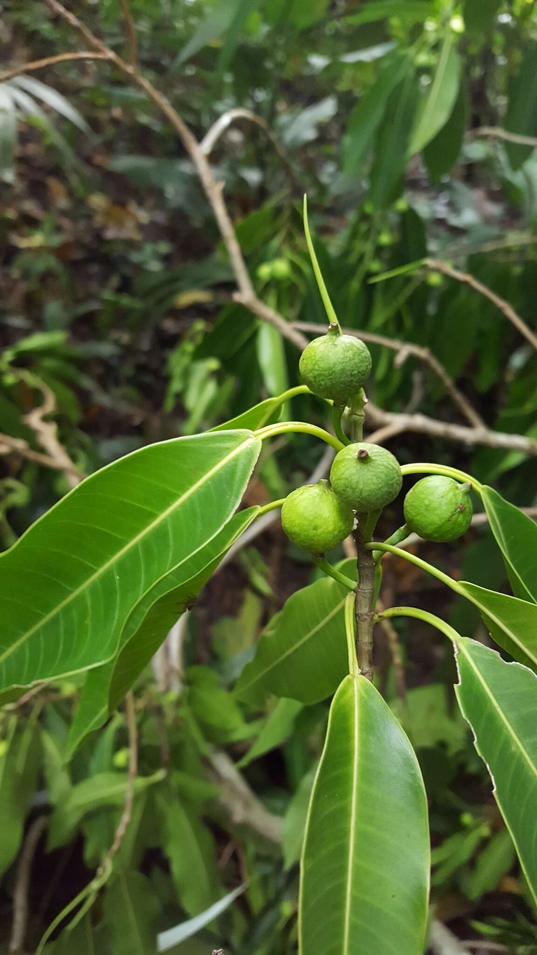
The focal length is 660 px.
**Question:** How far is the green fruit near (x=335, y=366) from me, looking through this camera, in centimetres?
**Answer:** 13 centimetres

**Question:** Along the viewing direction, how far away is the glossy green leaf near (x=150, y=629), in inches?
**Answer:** 5 inches

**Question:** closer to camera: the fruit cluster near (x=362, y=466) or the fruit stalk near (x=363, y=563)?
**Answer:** The fruit cluster

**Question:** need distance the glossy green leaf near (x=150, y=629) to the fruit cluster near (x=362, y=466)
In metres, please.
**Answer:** 0.05 metres

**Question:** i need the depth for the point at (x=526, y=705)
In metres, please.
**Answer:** 0.14 metres

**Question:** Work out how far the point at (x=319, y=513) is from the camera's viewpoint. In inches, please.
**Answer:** 5 inches

